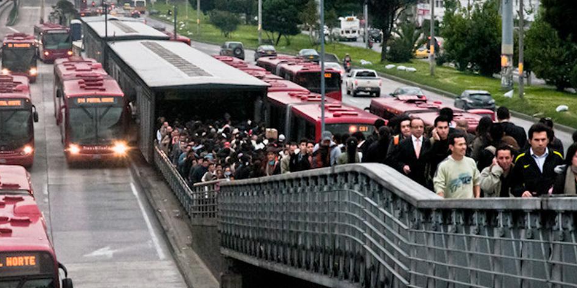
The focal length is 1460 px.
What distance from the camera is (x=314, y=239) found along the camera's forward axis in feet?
61.5

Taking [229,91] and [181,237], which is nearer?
[181,237]

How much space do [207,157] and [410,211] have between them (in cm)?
2009

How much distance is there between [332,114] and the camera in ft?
125

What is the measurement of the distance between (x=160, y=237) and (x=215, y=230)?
6.31m

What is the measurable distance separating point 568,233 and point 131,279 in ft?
67.1

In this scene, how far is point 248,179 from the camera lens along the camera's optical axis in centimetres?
2413

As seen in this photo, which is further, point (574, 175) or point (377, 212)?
point (377, 212)

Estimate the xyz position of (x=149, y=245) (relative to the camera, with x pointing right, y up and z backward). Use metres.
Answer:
(-3.16, -2.31, -33.10)

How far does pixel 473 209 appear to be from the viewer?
11048 millimetres

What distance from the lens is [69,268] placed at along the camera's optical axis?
30155mm

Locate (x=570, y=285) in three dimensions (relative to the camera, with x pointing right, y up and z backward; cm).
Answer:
(178, -89, -917)

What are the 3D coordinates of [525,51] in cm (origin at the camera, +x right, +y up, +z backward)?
(1189, 466, -7301)

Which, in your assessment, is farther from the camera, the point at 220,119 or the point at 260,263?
the point at 220,119

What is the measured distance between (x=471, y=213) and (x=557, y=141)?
4.77 metres

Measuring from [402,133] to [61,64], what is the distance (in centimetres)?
4409

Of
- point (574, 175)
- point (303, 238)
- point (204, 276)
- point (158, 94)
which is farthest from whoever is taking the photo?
point (158, 94)

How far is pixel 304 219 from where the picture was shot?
19.6 m

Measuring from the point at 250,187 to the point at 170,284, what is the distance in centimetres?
504

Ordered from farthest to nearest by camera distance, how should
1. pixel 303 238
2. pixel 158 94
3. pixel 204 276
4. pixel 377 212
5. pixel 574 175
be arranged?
pixel 158 94 → pixel 204 276 → pixel 303 238 → pixel 377 212 → pixel 574 175

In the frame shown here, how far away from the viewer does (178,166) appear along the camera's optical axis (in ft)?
120

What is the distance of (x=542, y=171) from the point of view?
503 inches

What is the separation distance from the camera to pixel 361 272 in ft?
51.3
